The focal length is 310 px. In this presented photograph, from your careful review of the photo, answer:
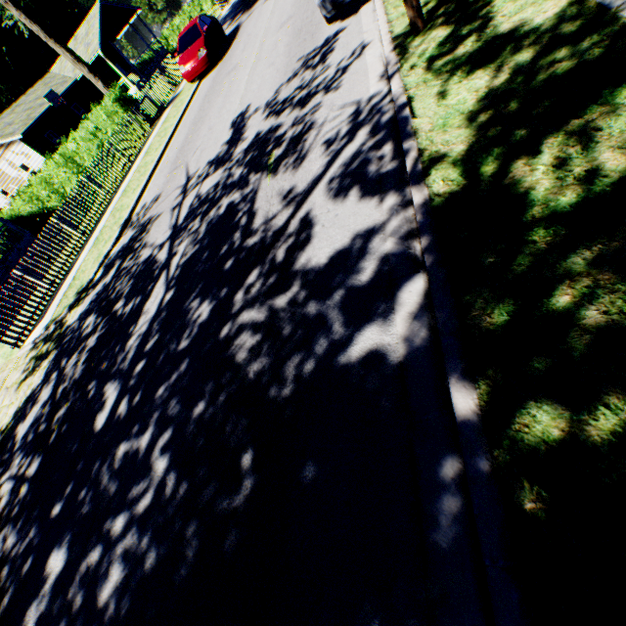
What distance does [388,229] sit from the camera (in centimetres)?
344

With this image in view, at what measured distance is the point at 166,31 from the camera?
38.9 metres

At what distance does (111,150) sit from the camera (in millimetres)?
14430

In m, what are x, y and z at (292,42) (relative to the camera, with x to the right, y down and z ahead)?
(-0.60, -8.10, 9.38)

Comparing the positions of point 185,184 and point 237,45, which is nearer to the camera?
point 185,184

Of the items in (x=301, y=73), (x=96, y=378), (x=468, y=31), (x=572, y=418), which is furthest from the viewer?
(x=301, y=73)

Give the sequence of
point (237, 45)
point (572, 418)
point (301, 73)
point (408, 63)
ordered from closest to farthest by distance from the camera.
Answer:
point (572, 418)
point (408, 63)
point (301, 73)
point (237, 45)

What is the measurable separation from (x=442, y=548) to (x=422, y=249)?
2361 millimetres

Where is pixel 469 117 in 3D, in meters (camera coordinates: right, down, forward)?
(1.69, -2.11, 3.39)

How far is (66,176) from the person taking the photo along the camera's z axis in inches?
752

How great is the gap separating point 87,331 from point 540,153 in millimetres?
8733

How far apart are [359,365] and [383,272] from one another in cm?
100

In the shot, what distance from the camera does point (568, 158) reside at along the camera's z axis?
8.25ft

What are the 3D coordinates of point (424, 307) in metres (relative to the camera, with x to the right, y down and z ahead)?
(0.98, -0.05, 2.73)

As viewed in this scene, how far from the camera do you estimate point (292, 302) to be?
373 cm

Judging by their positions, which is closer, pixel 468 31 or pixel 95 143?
pixel 468 31

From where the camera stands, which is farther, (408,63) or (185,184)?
(185,184)

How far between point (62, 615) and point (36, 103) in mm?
41086

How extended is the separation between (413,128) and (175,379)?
177 inches

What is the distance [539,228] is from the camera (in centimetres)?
238

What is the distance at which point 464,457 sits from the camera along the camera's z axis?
196 centimetres

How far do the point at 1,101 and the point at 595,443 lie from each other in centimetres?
6536

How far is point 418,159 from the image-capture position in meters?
3.53
